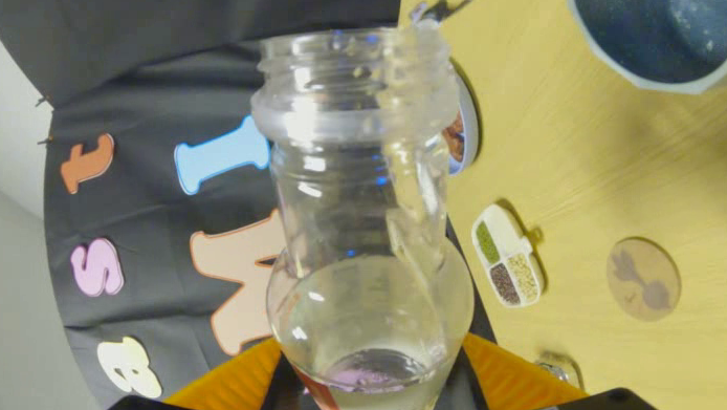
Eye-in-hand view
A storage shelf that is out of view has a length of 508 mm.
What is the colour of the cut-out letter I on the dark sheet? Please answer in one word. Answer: Blue
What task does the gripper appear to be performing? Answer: Handling a clear container
Along the viewing direction, how far away is the coaster seen at (643, 278)? Answer: Close to 8 inches.
Could you tell me how far apart the spot at (568, 245) and the coaster seen at (643, 278) really are? Answer: That's roughly 4 inches.
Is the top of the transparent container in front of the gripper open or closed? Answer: The top of the transparent container is open.
Which one is more in the foreground, the spot at (568, 245) or the spot at (270, 105)? Answer: The spot at (270, 105) is nearer.
the depth at the spot at (531, 94)? Answer: 12 inches or so.
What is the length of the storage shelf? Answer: The storage shelf is 508 mm long.
